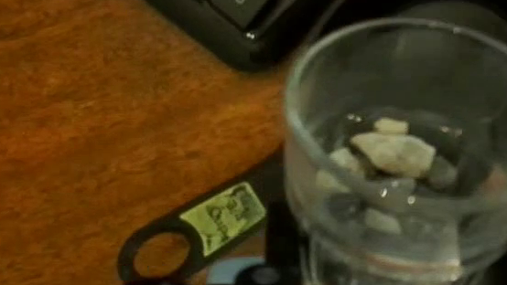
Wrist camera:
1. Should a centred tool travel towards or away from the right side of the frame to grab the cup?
towards
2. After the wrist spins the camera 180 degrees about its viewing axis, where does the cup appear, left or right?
left
